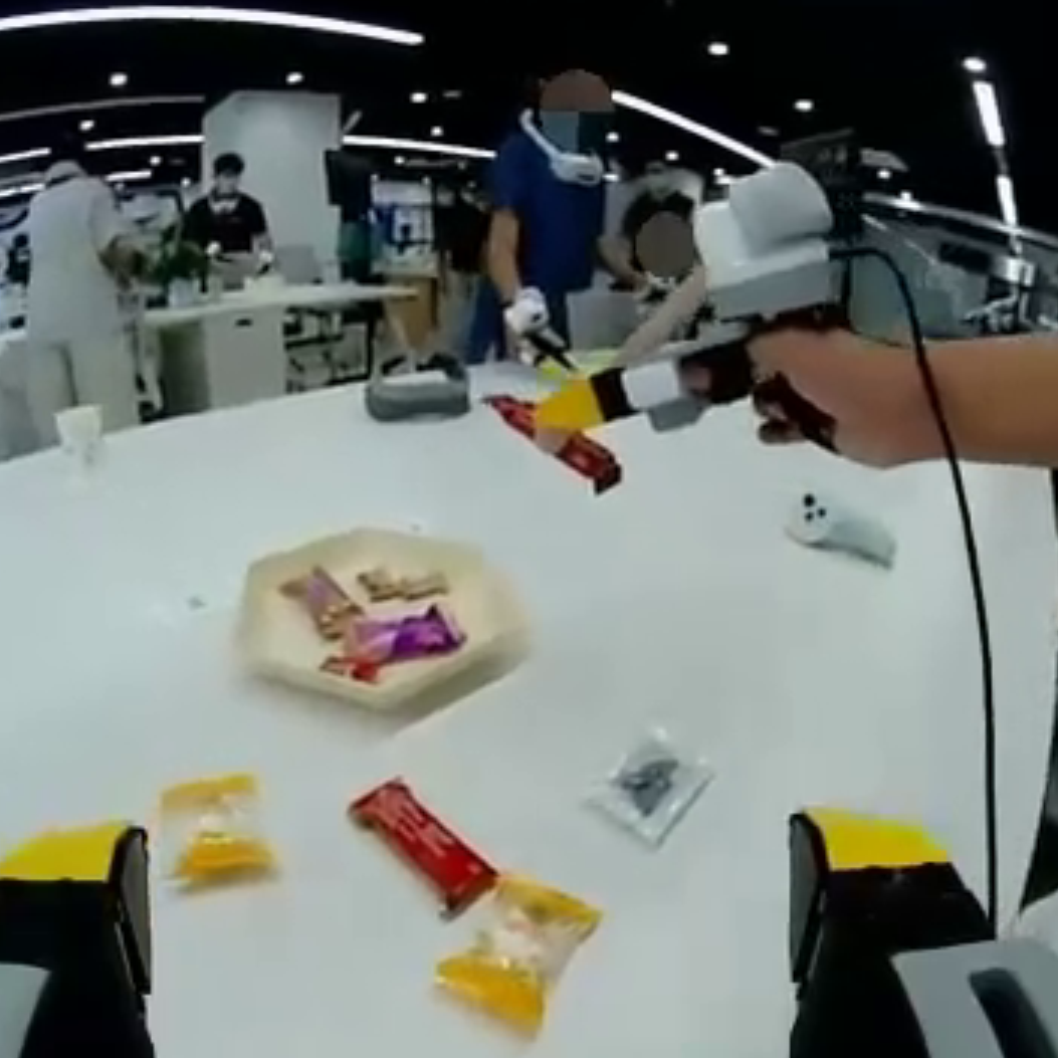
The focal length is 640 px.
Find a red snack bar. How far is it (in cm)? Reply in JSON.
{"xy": [426, 845], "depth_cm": 28.6}
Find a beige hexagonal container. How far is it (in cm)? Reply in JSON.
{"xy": [263, 655], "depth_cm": 41.4}
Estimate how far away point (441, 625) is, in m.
0.45
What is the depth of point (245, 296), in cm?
308.2
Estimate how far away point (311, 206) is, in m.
5.14
